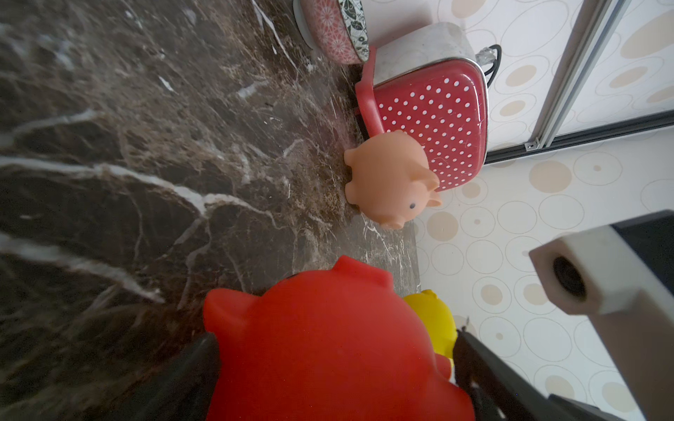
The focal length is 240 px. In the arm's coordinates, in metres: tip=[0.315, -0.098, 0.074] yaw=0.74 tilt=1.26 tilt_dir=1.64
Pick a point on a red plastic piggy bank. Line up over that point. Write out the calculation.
Red plastic piggy bank: at (326, 348)
Going straight down, the gripper lands at: (334, 343)
Offset right in the image: about -0.015 m
Offset up in the image: about 0.000 m
Image right, in the arm's axes = (cos(yaw), sin(yaw)) = (cos(0.74), sin(0.74)) = (0.738, 0.674)
Image up, in the arm's axes = (-sin(yaw), cos(yaw)) = (-0.674, 0.738)
Move = offset right * image right + offset up * image up = -0.015 * (0.738, 0.674) + 0.000 * (-0.674, 0.738) = (-0.011, -0.010) m
New position = tip + move = (0.315, -0.098) + (-0.011, -0.010) = (0.304, -0.108) m
Length of the move = sqrt((-0.011)^2 + (-0.010)^2) = 0.015 m
Already lined up (within 0.02 m)? 0.015 < 0.02, so yes
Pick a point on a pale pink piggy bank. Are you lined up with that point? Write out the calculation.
Pale pink piggy bank: at (391, 187)
Going straight down, the gripper lands at: (334, 343)
Offset right in the image: about 0.157 m
Offset up in the image: about 0.135 m
Image right, in the arm's axes = (cos(yaw), sin(yaw)) = (cos(0.74), sin(0.74)) = (0.738, 0.674)
Image up, in the arm's axes = (-sin(yaw), cos(yaw)) = (-0.674, 0.738)
Move = offset right * image right + offset up * image up = 0.157 * (0.738, 0.674) + 0.135 * (-0.674, 0.738) = (0.025, 0.205) m
New position = tip + move = (0.315, -0.098) + (0.025, 0.205) = (0.340, 0.107) m
Length of the move = sqrt(0.025^2 + 0.205^2) = 0.207 m
Lined up (within 0.02 m)? 0.207 >= 0.02, so no
